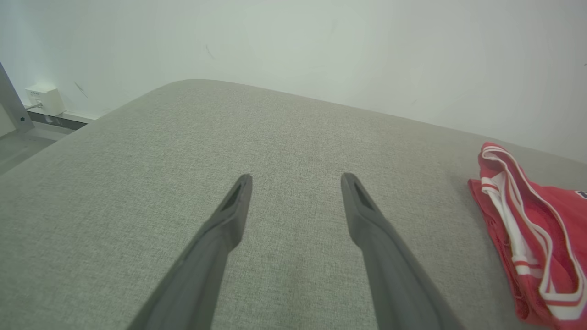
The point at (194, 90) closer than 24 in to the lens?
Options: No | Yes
Yes
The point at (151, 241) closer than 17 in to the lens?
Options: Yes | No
Yes
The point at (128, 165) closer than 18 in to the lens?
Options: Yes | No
Yes
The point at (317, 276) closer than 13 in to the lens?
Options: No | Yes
Yes
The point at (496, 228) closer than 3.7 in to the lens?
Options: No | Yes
No
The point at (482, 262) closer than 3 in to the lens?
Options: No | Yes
No
